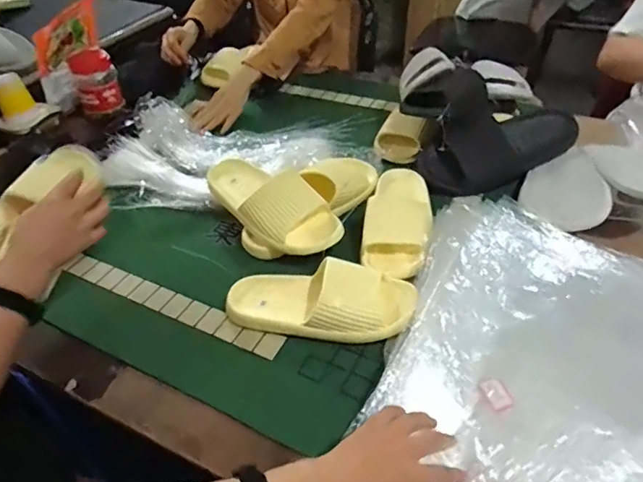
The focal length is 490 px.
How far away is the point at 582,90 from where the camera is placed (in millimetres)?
2083

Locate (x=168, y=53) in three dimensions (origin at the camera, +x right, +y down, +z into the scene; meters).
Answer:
(-0.353, -0.432, 1.130)

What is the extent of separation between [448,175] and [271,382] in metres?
0.46

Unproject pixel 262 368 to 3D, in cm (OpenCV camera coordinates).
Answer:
(-7.2, 15.7, 59.8)

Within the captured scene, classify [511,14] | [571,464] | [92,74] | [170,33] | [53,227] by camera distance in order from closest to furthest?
[571,464] < [53,227] < [92,74] < [170,33] < [511,14]

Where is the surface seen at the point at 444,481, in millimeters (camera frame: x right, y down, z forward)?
(114, 224, 457)

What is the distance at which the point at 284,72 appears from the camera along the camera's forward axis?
3.692ft

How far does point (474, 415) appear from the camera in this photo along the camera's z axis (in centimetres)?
50.9

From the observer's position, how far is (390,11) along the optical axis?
2.24m

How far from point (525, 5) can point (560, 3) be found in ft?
0.41

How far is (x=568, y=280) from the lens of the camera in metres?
0.60

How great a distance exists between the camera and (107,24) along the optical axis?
106.9 cm

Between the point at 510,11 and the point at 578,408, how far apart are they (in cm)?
182.8

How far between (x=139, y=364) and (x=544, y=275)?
0.51 m

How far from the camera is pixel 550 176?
77.4 cm

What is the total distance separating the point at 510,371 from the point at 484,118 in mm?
451

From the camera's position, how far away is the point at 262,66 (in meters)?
1.05

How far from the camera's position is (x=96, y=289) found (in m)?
0.69

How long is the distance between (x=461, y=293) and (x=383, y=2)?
6.412 ft

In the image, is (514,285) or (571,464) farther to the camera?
(514,285)

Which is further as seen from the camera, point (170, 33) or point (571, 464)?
point (170, 33)

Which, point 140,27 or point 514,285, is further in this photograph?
point 140,27

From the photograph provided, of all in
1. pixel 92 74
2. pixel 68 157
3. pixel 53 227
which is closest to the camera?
pixel 53 227
